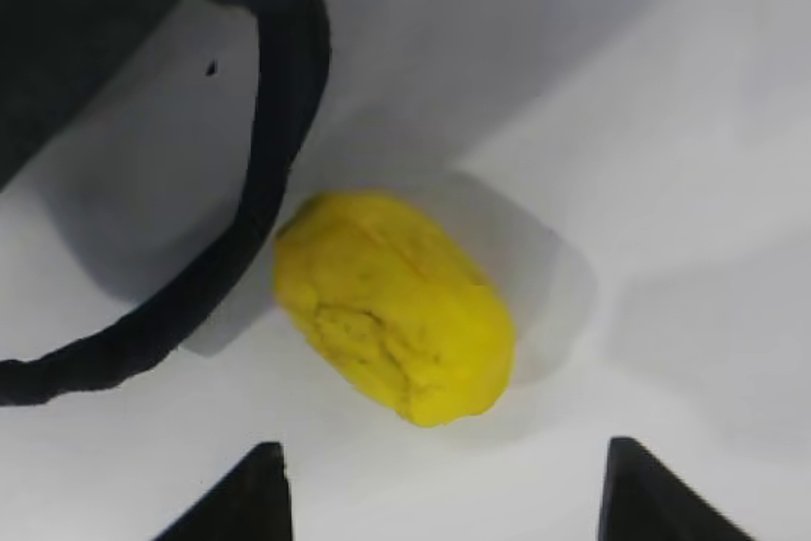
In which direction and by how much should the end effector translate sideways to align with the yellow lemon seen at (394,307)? 1.1 cm to the left to line up with the yellow lemon seen at (394,307).
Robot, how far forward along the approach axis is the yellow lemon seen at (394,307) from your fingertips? Looks like 8.6 cm.
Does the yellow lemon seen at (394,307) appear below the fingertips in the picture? No.
